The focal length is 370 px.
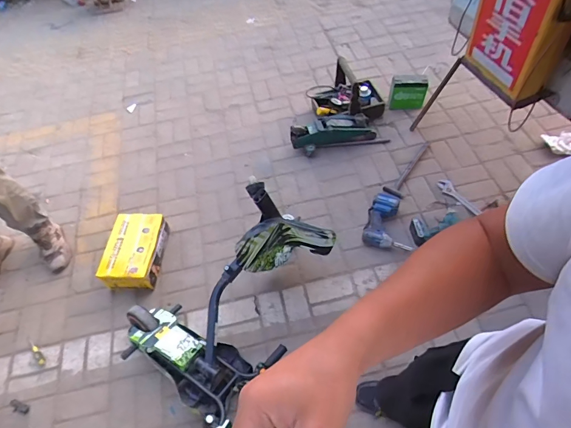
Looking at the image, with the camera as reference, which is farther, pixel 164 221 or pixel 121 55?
pixel 121 55

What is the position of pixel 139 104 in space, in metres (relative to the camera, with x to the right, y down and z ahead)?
(-0.834, -0.623, 2.131)

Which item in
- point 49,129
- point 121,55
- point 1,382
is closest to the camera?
point 1,382

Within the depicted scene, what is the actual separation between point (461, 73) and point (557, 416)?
211.0 centimetres

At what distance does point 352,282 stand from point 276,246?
13.28 inches

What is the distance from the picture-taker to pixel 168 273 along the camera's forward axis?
5.134ft

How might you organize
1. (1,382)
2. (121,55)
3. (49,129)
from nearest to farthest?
1. (1,382)
2. (49,129)
3. (121,55)

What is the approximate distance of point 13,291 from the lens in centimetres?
161.1

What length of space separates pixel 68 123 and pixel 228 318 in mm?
1523

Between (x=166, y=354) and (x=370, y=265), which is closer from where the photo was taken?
(x=166, y=354)

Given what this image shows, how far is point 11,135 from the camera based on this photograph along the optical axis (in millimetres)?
2110

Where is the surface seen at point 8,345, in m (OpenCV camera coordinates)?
(-1.079, 0.513, 1.455)

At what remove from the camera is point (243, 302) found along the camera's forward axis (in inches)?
58.65

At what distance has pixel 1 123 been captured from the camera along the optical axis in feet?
7.06

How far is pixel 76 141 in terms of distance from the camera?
6.640ft

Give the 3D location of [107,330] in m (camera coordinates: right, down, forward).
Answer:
(-0.702, 0.458, 1.468)

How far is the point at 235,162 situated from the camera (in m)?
1.90

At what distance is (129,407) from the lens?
1.30 metres

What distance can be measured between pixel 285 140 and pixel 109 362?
125.1 cm

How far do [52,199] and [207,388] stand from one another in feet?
4.14

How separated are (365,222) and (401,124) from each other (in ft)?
1.97

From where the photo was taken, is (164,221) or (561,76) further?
(164,221)

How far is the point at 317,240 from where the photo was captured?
1435 millimetres
